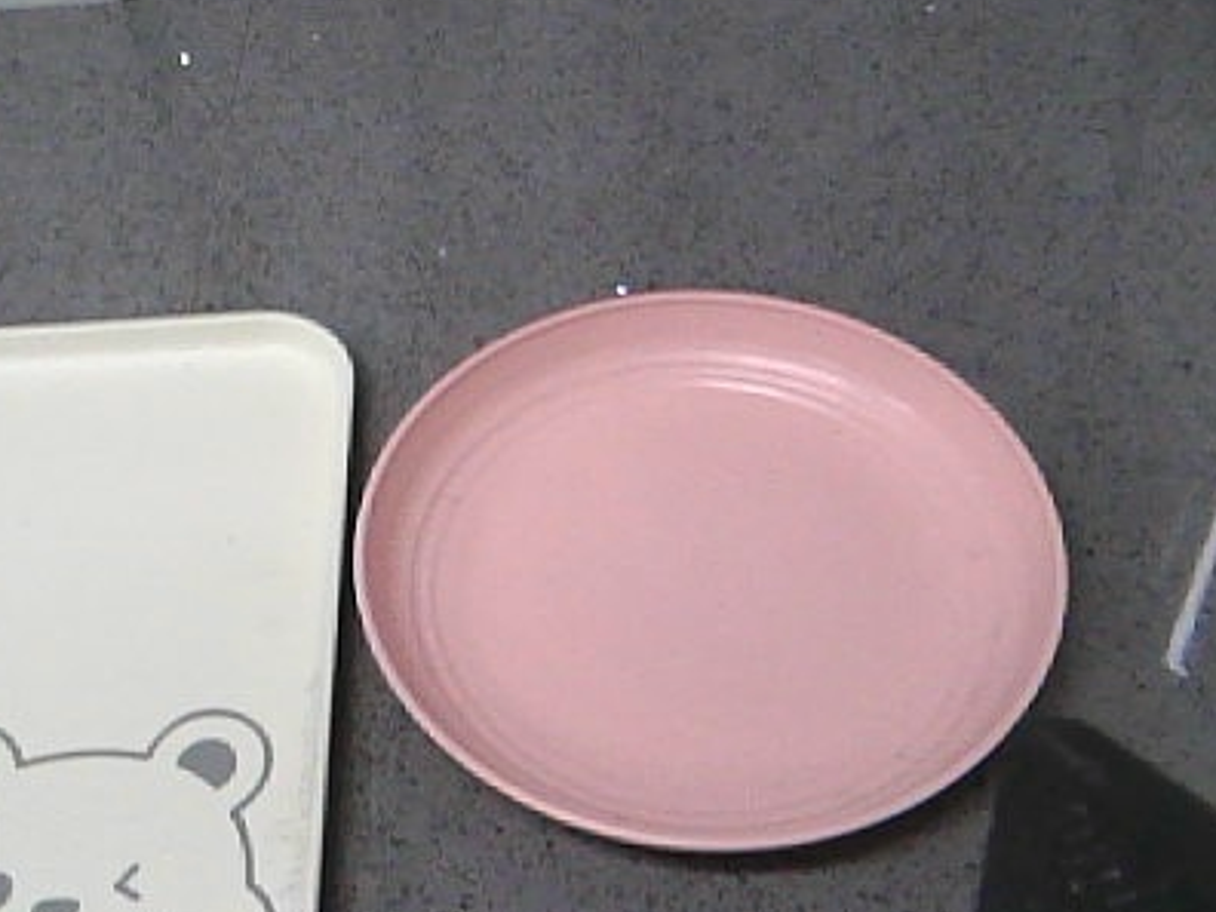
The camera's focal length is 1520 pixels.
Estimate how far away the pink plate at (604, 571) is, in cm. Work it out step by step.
Physical size ~ 19.5 cm
Edge pixels: (357, 571), (1064, 571)
Size in the image = 1064 - 357 = 707 px
Depth = focal length * physical size / size in the image = 1520 * 19.5 / 707 = 41.9 cm
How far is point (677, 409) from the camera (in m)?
0.492
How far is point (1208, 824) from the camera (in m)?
0.100
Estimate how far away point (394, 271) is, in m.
0.566
